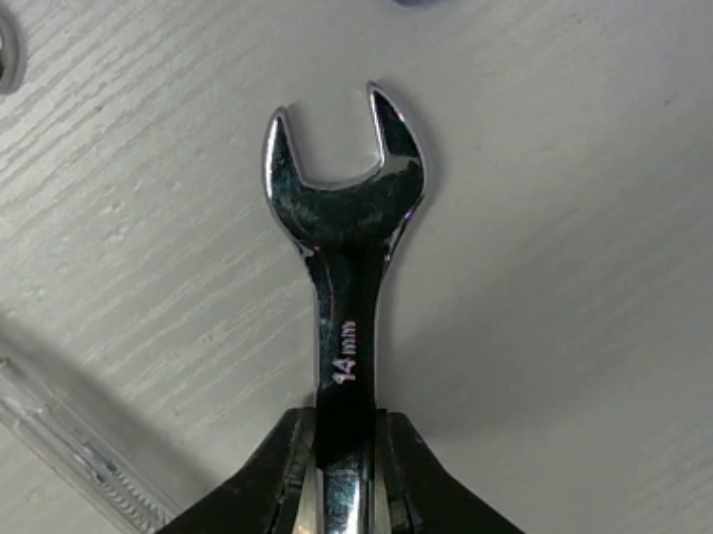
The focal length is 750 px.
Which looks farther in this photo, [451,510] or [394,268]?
[394,268]

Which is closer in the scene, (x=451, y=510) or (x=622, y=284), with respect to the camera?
(x=451, y=510)

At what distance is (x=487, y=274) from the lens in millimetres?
138

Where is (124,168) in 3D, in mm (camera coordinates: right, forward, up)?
(-42, 135, 18)

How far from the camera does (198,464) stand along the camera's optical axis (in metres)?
0.150

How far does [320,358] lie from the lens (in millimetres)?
138

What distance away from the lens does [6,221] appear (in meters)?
0.138

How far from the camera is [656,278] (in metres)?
0.138

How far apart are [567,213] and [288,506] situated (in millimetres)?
75

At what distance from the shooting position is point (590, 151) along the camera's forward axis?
132mm

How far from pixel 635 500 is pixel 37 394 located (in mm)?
122

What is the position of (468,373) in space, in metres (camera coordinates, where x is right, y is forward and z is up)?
(0.021, 0.143, -0.021)

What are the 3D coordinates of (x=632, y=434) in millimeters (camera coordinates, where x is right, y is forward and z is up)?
(54, 145, -33)

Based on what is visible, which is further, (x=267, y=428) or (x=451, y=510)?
(x=267, y=428)

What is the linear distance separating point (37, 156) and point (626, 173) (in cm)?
10.5

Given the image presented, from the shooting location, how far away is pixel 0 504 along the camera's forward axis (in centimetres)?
15.3

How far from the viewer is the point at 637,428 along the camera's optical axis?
0.145m

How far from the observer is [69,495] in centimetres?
15.2

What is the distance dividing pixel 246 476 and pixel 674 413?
8.7 cm

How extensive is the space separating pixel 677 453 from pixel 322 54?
102 millimetres

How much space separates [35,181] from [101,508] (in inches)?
2.69
